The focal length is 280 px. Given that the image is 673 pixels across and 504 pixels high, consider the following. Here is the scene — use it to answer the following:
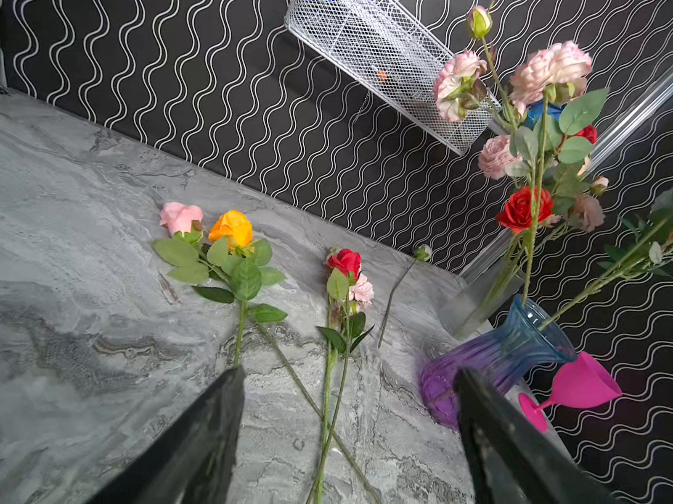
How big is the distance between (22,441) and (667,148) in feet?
3.742

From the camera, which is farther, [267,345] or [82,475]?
[267,345]

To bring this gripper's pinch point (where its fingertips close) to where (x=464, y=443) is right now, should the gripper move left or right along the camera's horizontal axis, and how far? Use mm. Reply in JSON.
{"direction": "right", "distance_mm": 37}

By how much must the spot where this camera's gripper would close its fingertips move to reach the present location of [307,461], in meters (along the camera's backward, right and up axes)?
(-0.235, -0.036, -0.173)

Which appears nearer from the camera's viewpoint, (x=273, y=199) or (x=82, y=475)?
(x=82, y=475)

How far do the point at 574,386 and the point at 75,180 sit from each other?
921 millimetres

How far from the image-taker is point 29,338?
0.280 metres

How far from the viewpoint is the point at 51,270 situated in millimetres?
325

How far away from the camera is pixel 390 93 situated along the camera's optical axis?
1.474 ft

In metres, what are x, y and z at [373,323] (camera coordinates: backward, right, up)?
(-0.548, 0.072, -0.126)

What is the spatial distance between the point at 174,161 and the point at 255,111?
0.181 metres

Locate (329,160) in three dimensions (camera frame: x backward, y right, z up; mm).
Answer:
(-661, -14, 205)

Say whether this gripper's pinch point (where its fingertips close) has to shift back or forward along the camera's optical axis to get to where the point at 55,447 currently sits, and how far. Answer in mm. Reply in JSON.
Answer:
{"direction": "forward", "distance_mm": 150}

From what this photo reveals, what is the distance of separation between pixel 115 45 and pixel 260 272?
0.437m

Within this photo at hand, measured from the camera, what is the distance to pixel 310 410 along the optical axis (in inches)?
14.68

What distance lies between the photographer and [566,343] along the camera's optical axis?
0.384 meters

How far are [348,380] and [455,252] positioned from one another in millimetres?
643

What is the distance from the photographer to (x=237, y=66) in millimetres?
522

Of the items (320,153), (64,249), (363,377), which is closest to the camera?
(64,249)

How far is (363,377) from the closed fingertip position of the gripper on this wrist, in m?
0.383

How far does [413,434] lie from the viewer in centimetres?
42.8

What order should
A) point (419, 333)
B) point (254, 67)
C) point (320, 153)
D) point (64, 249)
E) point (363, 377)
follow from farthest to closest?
1. point (320, 153)
2. point (419, 333)
3. point (254, 67)
4. point (363, 377)
5. point (64, 249)

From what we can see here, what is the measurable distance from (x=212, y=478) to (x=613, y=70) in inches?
38.79

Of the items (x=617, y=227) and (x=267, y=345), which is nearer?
(x=267, y=345)

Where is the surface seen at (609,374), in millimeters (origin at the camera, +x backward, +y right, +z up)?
(-554, 553, -231)

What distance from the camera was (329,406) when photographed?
1.275ft

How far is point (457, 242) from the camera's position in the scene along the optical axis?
2.932ft
